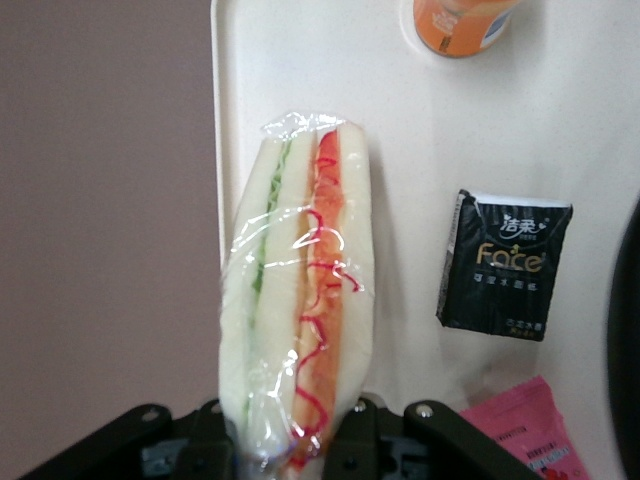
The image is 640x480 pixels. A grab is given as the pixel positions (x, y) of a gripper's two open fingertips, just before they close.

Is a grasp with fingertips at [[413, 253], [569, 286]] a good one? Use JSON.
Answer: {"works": true}

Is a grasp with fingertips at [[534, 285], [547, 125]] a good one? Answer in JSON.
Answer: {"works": false, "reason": "finger_hits_object"}

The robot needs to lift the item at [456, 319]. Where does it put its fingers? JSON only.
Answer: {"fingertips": [[424, 250], [561, 271]]}

